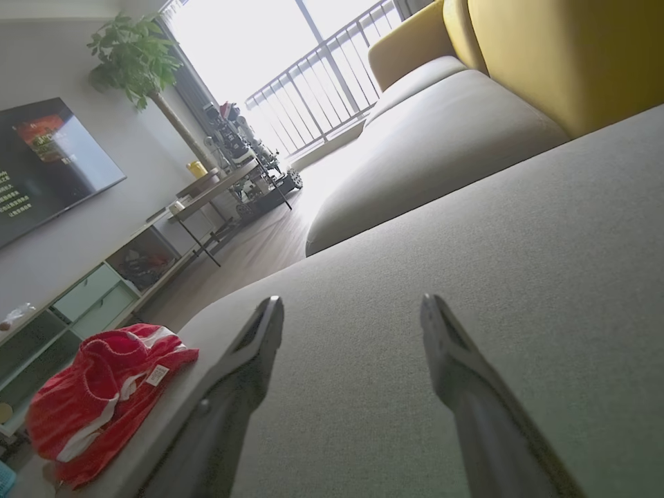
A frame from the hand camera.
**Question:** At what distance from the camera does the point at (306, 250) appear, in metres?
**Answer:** approximately 0.803 metres

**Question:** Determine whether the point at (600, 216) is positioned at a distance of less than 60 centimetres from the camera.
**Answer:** yes

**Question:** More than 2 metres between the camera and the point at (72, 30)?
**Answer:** yes

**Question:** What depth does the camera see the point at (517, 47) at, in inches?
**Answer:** approximately 29.7 inches

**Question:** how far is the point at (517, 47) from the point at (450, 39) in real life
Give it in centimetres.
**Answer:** approximately 203.6 centimetres

